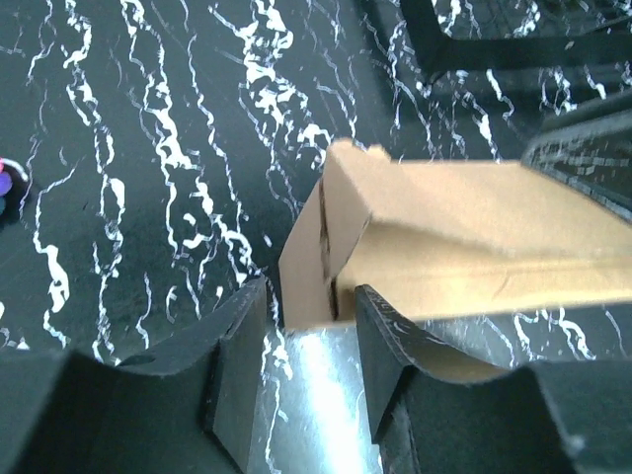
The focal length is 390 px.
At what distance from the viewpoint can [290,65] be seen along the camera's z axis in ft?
1.28

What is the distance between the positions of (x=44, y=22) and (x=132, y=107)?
0.12m

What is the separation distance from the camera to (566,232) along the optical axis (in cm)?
14.7

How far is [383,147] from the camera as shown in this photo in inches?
15.09

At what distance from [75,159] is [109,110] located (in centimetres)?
5.5

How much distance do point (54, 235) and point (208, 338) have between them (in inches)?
11.57

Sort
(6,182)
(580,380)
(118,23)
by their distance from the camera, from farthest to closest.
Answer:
(118,23) > (6,182) > (580,380)

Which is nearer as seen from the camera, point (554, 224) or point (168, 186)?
point (554, 224)

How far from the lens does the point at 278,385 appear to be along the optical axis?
309 millimetres

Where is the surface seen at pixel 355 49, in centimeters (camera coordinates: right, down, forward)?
(4.0, -20.4, 40.9)

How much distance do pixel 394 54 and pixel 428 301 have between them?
1.130 feet

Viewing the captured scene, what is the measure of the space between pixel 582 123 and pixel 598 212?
0.05 metres

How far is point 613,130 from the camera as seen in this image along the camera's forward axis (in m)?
0.15

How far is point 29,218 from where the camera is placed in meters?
0.31

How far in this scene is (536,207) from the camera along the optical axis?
156mm

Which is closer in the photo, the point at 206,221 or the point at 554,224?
the point at 554,224

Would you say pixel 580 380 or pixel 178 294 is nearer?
pixel 580 380

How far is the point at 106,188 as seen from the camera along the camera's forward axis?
0.33m

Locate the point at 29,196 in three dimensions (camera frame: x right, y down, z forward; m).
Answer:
(-0.236, -0.037, 0.312)

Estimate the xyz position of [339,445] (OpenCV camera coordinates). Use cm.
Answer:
(1.7, 16.4, 30.5)

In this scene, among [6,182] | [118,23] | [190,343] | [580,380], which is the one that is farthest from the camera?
[118,23]

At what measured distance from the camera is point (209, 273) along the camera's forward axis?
1.056 ft

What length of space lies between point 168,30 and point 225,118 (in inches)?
4.39
